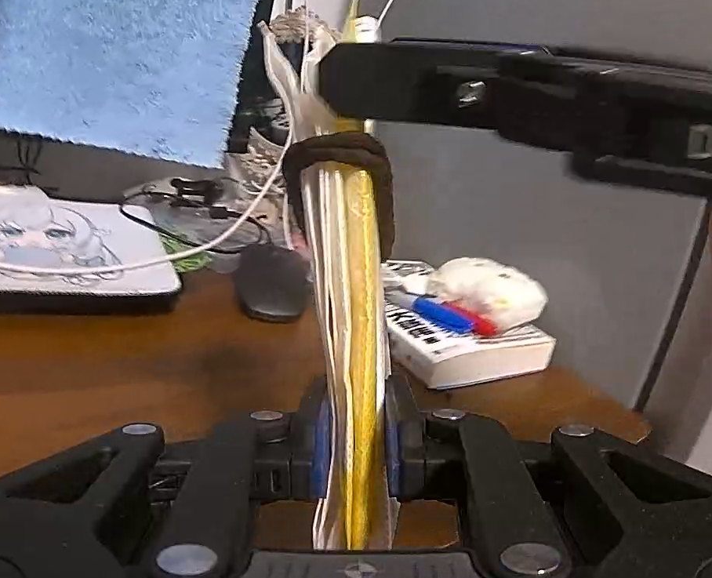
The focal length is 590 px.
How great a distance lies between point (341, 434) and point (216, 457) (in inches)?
1.54

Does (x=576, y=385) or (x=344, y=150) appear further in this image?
(x=576, y=385)

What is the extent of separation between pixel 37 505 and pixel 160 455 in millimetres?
27

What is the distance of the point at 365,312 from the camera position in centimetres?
13.1

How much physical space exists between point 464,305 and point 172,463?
370mm

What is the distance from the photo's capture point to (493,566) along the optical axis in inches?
2.37

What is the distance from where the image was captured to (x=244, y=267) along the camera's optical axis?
47.4cm

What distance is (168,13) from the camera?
50.2 centimetres

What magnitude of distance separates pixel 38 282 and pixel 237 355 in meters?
0.14

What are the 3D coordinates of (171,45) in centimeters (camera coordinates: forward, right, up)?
(51.6, -18.2, 23.7)

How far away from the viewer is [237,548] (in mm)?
64

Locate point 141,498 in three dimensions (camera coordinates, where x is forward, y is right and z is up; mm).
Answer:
(81, -33, -32)

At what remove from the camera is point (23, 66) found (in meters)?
0.44

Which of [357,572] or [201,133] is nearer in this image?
[357,572]

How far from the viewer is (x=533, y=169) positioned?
492mm

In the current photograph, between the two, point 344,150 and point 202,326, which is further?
point 202,326

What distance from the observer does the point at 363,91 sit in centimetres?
13.6

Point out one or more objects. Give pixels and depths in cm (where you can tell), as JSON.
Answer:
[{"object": "shopping bag", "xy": [350, 270], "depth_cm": 13.3}, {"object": "dark elastic band", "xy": [342, 156]}, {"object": "wooden desk", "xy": [87, 372], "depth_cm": 32.1}, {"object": "mouse", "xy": [271, 285], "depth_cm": 46.2}]
